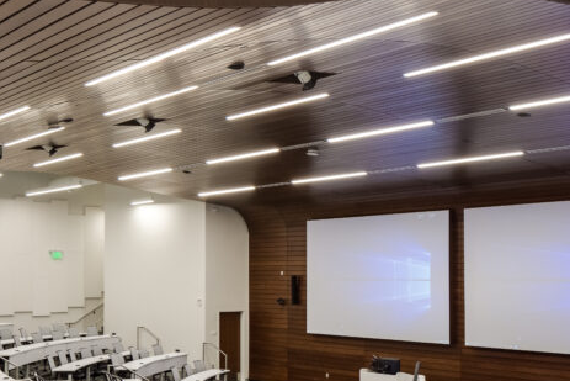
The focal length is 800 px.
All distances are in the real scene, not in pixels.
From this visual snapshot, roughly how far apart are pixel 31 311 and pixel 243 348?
8126 mm

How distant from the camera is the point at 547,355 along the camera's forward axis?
46.7 feet

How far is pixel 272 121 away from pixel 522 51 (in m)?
3.66

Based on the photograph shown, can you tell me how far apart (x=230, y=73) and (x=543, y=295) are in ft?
29.1

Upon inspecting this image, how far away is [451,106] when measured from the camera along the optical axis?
30.5 feet

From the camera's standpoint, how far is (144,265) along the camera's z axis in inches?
811

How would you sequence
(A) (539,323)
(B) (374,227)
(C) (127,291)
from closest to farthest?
(A) (539,323)
(B) (374,227)
(C) (127,291)

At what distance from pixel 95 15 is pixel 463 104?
4765 mm

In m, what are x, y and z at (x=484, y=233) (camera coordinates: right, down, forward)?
(3.79, 0.84, 15.27)

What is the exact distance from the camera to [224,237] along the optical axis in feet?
64.5

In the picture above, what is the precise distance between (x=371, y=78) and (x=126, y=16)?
2.92 m

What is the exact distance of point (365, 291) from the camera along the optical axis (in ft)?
56.4

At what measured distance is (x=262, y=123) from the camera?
1021 centimetres

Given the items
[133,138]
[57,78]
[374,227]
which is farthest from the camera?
[374,227]

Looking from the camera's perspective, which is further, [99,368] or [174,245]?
[174,245]

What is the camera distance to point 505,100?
9016 mm

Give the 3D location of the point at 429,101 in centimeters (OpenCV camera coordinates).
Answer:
(159, -97, 906)

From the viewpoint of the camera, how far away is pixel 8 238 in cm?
2413

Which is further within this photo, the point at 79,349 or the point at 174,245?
the point at 174,245

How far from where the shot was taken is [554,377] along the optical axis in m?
14.1

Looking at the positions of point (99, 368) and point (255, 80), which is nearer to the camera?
point (255, 80)

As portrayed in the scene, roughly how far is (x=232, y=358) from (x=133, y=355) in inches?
168

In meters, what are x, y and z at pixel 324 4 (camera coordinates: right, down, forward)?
(0.28, -1.31, 5.88)
